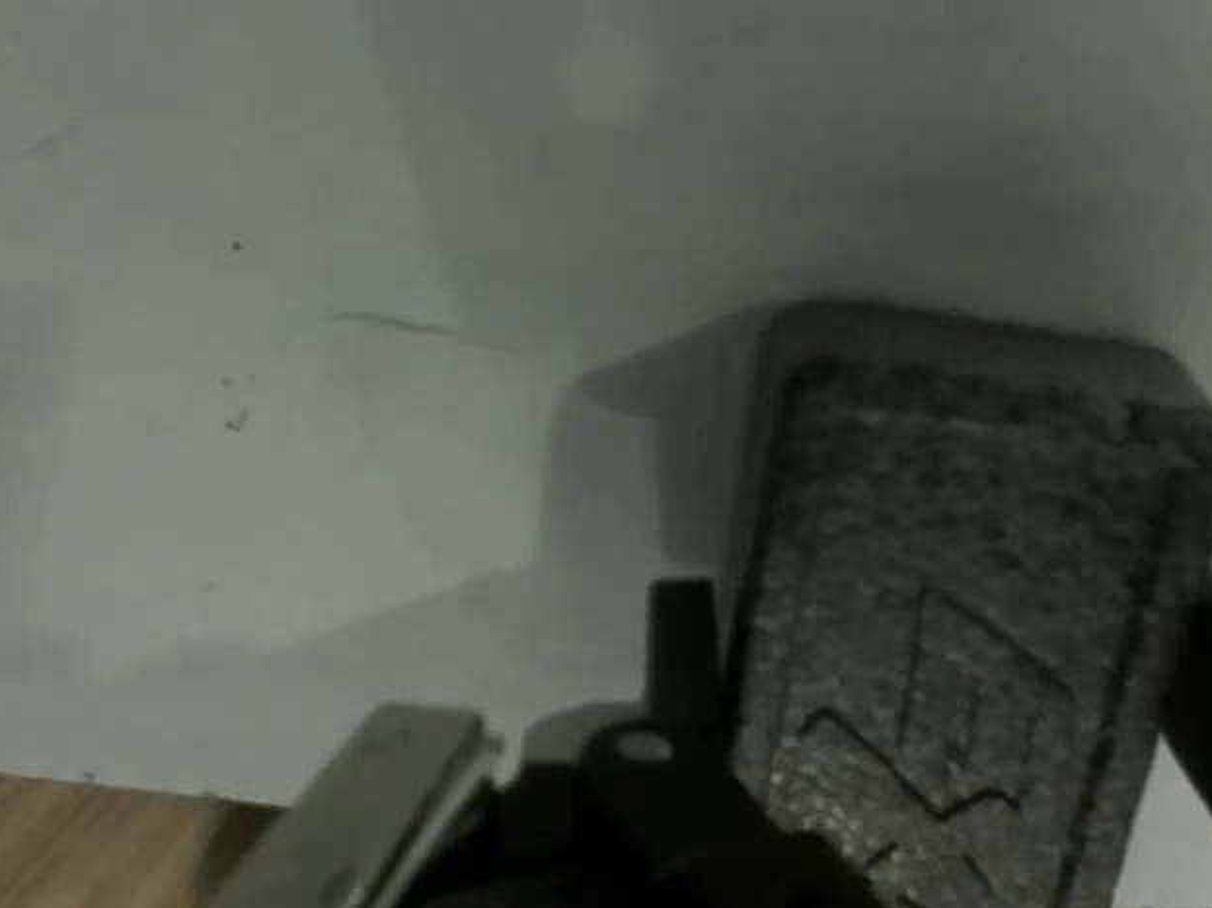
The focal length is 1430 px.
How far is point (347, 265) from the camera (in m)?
0.18
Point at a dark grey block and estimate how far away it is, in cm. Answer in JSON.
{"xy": [996, 472], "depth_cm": 14.9}
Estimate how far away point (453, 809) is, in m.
0.11
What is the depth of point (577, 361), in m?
0.18
